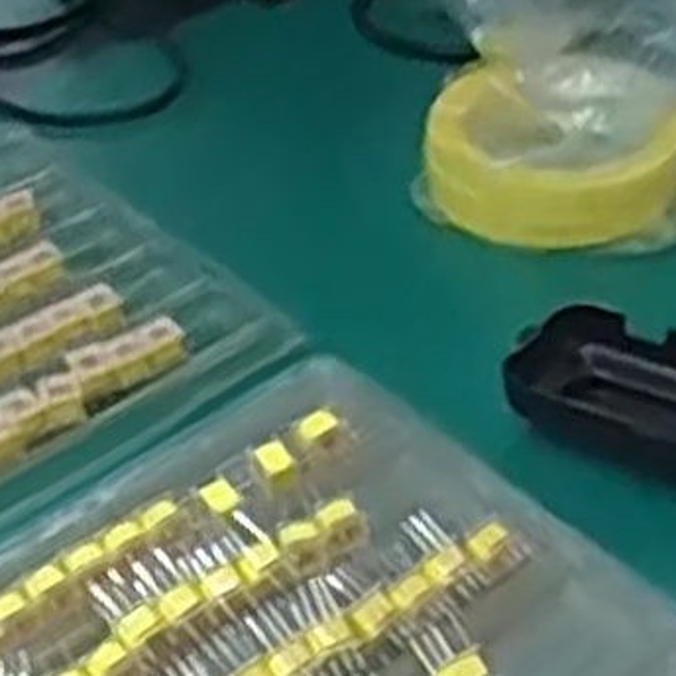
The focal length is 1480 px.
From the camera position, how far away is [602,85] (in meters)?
0.589

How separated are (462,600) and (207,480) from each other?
0.093m

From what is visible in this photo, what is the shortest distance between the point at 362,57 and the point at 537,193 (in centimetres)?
20.0

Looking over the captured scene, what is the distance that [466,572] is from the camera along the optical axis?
1.402 ft

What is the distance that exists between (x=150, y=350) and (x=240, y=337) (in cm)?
3.5

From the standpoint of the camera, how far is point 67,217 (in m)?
0.619

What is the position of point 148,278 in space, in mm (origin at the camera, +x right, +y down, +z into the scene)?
(-73, -23, 579)

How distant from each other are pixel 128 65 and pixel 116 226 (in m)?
0.157

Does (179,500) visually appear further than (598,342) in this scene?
No

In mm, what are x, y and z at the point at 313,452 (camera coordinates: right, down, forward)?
(-8, 37, 478)

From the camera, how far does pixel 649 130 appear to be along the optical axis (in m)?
0.596

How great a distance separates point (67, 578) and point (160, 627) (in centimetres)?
3.8

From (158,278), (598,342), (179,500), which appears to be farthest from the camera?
(158,278)

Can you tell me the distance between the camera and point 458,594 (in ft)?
1.385

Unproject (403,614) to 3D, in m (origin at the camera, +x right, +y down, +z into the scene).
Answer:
(0.019, 0.079, 0.417)

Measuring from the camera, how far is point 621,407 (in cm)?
51.1

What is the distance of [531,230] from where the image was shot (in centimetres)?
58.4

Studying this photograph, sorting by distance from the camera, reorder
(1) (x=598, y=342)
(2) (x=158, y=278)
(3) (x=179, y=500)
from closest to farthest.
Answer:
(3) (x=179, y=500) → (1) (x=598, y=342) → (2) (x=158, y=278)

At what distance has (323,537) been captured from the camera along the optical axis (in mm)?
440

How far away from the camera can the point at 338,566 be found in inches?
16.92

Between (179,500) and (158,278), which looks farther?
(158,278)

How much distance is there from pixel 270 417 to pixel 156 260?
0.424 ft

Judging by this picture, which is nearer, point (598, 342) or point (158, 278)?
point (598, 342)
